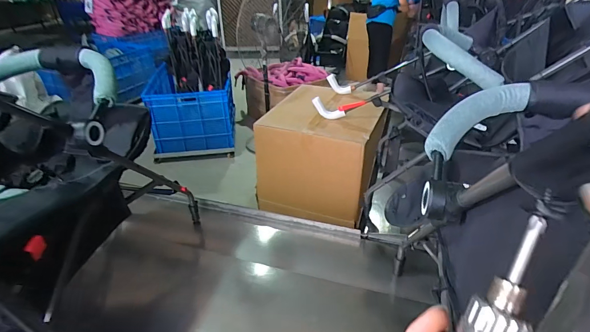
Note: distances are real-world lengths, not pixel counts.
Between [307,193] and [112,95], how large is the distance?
1196 millimetres

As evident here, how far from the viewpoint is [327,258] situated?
3.732ft

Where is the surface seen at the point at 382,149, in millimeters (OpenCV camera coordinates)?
(366, -71, 1451)

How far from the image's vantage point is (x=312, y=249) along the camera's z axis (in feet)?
3.736

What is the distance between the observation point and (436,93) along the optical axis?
1.153 metres

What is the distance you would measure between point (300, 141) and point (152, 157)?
5.206 feet

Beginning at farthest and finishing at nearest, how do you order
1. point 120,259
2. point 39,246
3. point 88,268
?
1. point 120,259
2. point 88,268
3. point 39,246

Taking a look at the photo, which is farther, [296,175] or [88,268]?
[296,175]

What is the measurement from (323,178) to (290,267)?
0.691 meters

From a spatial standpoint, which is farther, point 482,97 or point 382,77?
point 382,77

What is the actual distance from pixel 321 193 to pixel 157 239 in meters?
0.819

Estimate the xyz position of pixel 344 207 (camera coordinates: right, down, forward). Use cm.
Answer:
(25.4, 21.5, 177.1)

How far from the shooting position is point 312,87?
6.910 feet

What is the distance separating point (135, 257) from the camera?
1257 mm

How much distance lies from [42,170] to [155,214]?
0.504 metres

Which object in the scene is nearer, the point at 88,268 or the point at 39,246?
the point at 39,246

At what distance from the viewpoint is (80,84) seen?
930mm

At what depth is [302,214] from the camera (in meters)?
1.863

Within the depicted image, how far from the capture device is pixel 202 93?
2770mm

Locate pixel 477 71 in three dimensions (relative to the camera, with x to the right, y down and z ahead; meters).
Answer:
(0.445, -0.230, 0.840)

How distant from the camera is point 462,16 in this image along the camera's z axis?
1.526 meters

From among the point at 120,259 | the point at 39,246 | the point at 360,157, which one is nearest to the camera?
the point at 39,246

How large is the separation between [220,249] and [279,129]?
0.667 meters
